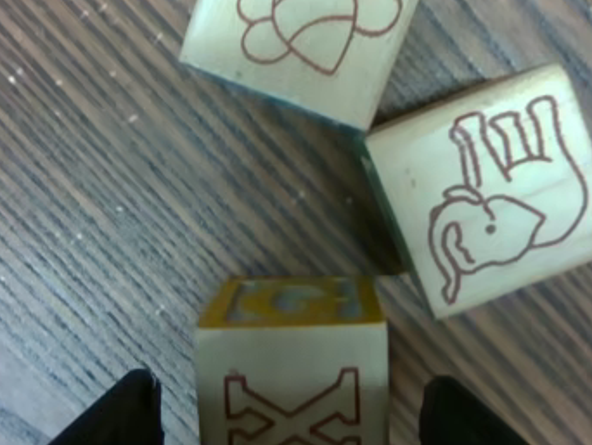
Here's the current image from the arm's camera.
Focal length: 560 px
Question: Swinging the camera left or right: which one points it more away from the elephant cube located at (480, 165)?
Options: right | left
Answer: left

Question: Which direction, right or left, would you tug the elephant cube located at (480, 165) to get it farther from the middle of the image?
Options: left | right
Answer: right

